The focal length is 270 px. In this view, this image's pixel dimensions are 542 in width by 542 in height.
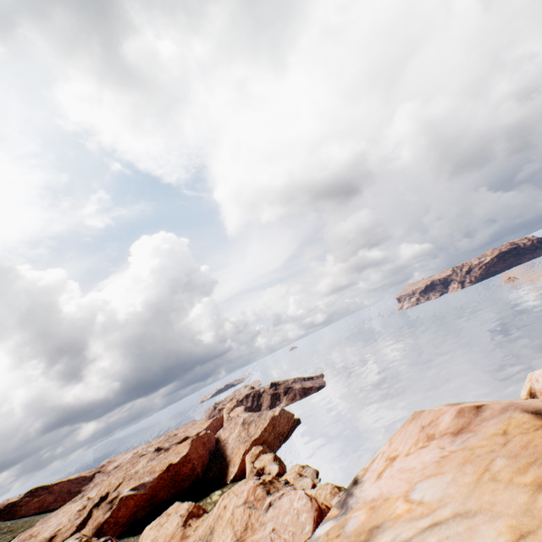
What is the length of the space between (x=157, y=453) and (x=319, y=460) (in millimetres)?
50278

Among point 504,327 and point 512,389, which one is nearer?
point 512,389

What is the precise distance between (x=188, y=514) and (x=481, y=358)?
69896mm

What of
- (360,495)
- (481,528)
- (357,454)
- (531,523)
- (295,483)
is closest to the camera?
(531,523)

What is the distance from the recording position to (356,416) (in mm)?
67250

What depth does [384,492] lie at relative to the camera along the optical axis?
4441 mm

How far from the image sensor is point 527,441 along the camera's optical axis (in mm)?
3008

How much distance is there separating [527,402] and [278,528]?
126 feet

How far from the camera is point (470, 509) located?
267 cm

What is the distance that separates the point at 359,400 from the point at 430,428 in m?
81.4

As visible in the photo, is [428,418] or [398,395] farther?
[398,395]

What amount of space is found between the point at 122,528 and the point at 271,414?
39.0m

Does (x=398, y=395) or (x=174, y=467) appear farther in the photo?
(x=398, y=395)

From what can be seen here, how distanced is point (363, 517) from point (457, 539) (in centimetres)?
218

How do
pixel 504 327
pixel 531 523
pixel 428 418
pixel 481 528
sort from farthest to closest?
1. pixel 504 327
2. pixel 428 418
3. pixel 481 528
4. pixel 531 523

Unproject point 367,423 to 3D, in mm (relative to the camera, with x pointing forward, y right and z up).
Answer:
(61156, 21691, -34305)

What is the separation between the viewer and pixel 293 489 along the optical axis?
112 feet

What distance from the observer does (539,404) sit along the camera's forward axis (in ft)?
12.7

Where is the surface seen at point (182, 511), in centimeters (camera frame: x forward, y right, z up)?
(4262, -1392, -3790)

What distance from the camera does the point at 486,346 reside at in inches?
2790

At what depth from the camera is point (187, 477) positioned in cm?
6312

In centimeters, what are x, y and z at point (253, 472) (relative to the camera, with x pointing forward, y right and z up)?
(5438, -348, -4053)

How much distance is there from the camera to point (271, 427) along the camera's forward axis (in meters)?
70.8
